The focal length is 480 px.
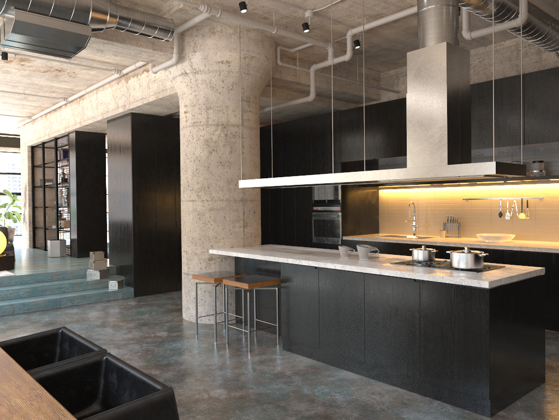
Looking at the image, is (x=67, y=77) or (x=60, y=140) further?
(x=60, y=140)

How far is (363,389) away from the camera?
390cm

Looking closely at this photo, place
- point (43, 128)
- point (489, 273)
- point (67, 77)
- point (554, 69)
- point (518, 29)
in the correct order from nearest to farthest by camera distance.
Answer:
point (489, 273), point (518, 29), point (554, 69), point (67, 77), point (43, 128)

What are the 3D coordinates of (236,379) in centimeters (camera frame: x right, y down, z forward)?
(-37, 145, 415)

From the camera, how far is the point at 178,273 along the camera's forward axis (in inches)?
333

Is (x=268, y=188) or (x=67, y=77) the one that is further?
(x=268, y=188)

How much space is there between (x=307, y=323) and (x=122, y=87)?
5189 mm

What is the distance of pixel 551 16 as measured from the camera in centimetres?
542

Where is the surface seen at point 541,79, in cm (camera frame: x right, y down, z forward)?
(305, -151, 563)

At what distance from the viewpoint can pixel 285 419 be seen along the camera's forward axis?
3.38 m

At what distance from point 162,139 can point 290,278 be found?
4422mm

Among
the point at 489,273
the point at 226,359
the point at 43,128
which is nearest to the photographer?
the point at 489,273

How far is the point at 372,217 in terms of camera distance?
8517 mm

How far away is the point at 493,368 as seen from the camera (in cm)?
340

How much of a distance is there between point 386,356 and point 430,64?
243 cm

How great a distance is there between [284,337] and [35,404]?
10.9ft

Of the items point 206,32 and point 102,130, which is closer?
point 206,32

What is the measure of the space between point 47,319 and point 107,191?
34.9 feet

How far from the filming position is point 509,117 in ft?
19.4

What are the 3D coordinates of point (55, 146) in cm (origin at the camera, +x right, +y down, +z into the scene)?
(-495, -140, 1069)

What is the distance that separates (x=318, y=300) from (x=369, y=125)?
3.79m

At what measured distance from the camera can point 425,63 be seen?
13.2 ft

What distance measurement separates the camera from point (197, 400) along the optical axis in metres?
3.73
